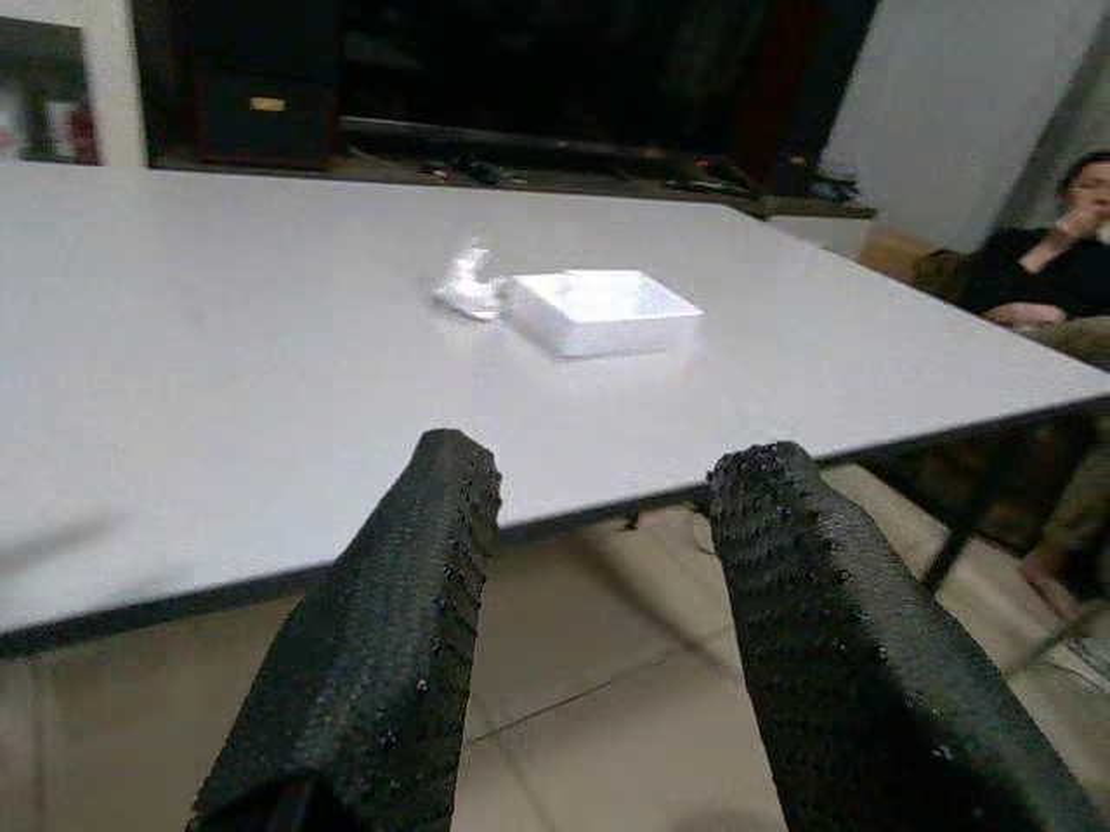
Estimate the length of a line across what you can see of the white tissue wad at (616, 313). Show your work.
Physical span ~ 17.1 cm
Opposite edges: (505, 313), (701, 313)
Span in pixels = 701 - 505 = 196 px
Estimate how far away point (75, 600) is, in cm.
26.6
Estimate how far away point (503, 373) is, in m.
0.504
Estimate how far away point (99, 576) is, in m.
0.278
